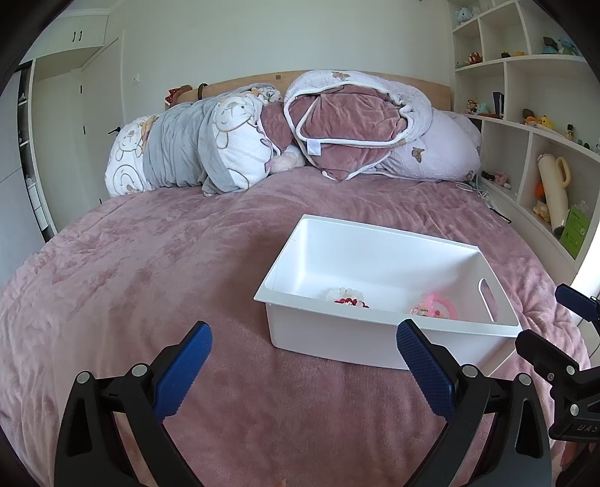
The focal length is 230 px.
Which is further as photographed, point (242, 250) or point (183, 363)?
point (242, 250)

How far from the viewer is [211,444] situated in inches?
6.03

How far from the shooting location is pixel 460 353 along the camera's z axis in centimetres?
19.3

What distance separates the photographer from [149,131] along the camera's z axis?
81.1cm

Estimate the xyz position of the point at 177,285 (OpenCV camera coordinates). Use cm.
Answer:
(-19.0, 4.0, 31.1)

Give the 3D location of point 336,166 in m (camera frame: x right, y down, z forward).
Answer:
(0.126, -0.346, 0.814)

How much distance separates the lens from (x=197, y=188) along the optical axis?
2.769 ft

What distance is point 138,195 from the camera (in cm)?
85.4

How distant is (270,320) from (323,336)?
5.6 cm

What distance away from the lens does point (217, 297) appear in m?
0.296

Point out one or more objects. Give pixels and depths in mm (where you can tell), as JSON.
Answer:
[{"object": "pink bedspread", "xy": [150, 269], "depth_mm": 360}, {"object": "shelves", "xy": [513, 121]}]

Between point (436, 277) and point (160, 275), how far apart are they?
0.458 m

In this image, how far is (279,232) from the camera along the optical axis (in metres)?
0.452

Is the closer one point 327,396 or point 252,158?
point 327,396

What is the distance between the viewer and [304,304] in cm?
19.5

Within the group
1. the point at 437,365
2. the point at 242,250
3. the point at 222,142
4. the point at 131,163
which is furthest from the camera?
the point at 131,163

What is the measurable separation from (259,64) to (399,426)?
1659mm

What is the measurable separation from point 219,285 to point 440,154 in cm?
91.8
